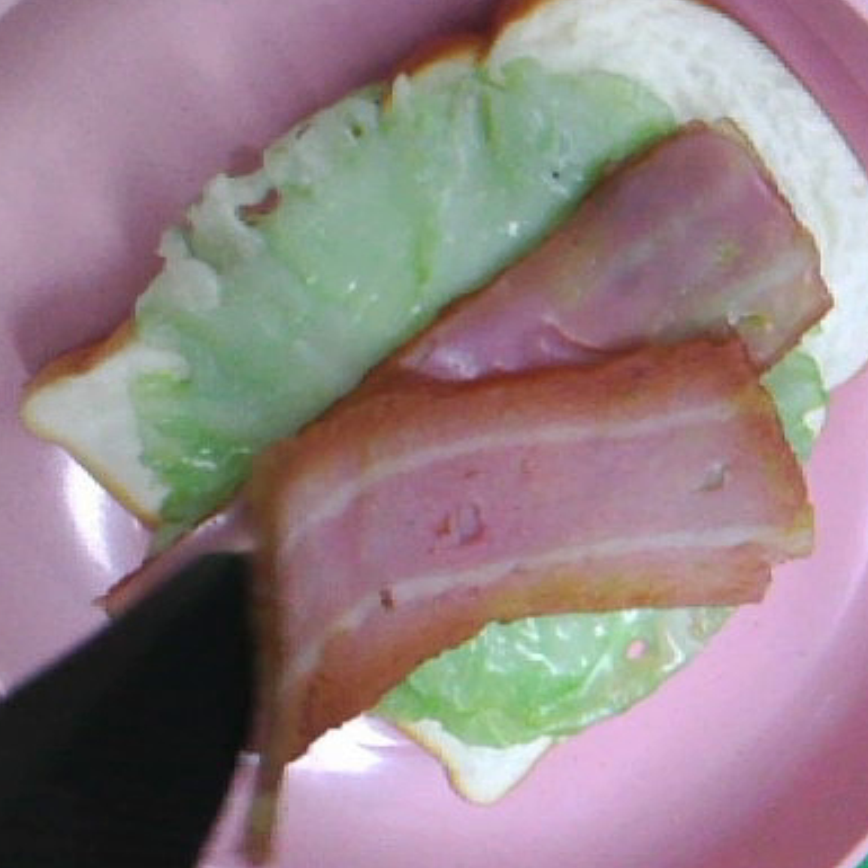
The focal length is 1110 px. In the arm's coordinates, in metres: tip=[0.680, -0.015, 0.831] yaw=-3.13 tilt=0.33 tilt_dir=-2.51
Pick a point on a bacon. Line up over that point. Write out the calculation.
Bacon: at (438, 508)
Going straight down, the gripper lands at: (461, 460)
Error right in the picture ≈ -0.004 m
Error up in the picture ≈ -0.008 m
Picture right, in the arm's axes = (cos(yaw), sin(yaw)) = (cos(-3.13), sin(-3.13)) = (-1.000, -0.012)
Picture up, in the arm's axes = (-sin(yaw), cos(yaw)) = (0.012, -1.000)
Move = error right × picture right + error up × picture up = -0.004 × (-1.000, -0.012) + (-0.008) × (0.012, -1.000) = (0.004, 0.008) m
Goal = tip + move = (0.680, -0.015) + (0.004, 0.008) = (0.684, -0.007) m
Length of the move = √(0.004² + 0.008²) = 0.009 m
Lined up already (within 0.02 m)? 0.009 < 0.02, so yes
